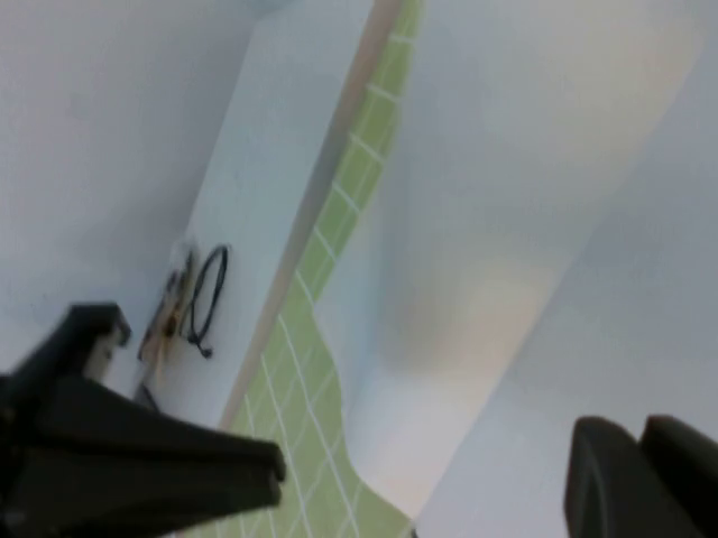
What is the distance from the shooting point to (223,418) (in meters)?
0.657

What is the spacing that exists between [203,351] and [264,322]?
0.594 ft

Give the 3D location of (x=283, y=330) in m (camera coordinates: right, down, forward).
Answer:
(-0.059, 0.037, 0.548)

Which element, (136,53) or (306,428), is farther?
(136,53)

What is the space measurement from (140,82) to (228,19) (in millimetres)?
164

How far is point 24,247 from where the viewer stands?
42.18 inches

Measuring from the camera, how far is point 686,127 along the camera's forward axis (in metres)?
0.232

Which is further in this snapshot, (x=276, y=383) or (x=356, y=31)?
(x=356, y=31)

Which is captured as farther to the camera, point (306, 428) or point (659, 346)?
point (306, 428)

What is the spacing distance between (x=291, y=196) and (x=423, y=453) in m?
0.392

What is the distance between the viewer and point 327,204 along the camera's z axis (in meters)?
0.525

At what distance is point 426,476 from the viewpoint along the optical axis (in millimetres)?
307

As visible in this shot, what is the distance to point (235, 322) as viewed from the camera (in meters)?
0.717

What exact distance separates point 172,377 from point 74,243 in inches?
12.80

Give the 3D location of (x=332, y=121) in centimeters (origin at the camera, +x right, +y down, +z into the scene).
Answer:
(-2.1, -14.7, 61.3)

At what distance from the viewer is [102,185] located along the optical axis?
1077 mm

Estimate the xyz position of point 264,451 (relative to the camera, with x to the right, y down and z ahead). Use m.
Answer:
(-0.027, 0.050, 0.203)

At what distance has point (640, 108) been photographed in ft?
0.827

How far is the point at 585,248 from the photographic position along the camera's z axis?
25.9cm

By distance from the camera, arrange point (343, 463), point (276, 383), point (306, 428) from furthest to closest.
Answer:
point (276, 383) → point (306, 428) → point (343, 463)

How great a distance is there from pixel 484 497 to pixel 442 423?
0.142 ft

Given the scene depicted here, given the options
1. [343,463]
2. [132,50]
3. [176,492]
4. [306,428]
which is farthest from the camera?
[132,50]

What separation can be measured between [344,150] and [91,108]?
0.657 metres
